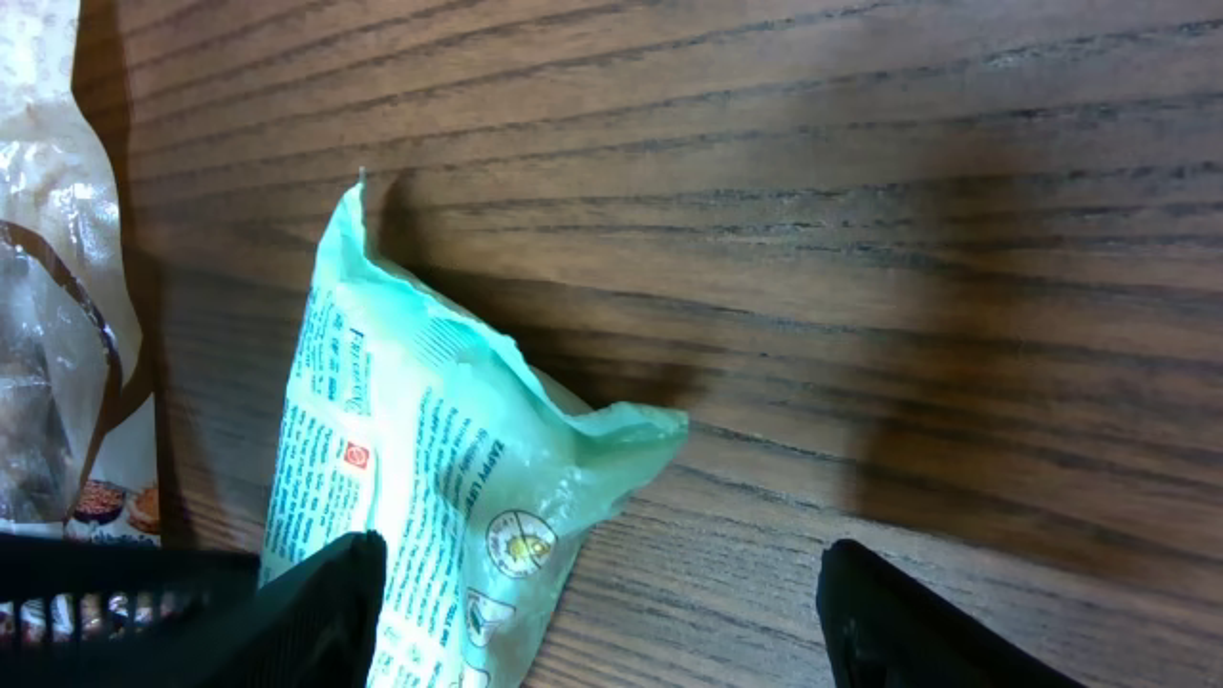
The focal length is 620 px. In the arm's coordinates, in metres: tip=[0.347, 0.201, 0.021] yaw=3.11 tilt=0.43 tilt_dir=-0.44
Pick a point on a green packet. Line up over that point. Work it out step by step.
Green packet: pixel (444, 451)
Spot straight below the gripper: (663, 486)
Offset right in the image ≈ -0.033 m
Offset up in the image ≈ 0.010 m
Image right, in the arm's axes = (cos(yaw), sin(yaw)) = (cos(3.11), sin(3.11)) = (-1.000, 0.032)
Image up, in the arm's axes = (-sin(yaw), cos(yaw)) = (-0.032, -1.000)
Move = offset right × image right + offset up × image up = -0.033 × (-1.000, 0.032) + 0.010 × (-0.032, -1.000) = (0.033, -0.011) m
New position = tip + move = (0.347, 0.201) + (0.033, -0.011) = (0.380, 0.190) m
Distance to move = √(0.033² + (-0.011)²) = 0.035 m
Already lined up (within 0.02 m)? 0.035 ≥ 0.02, so no
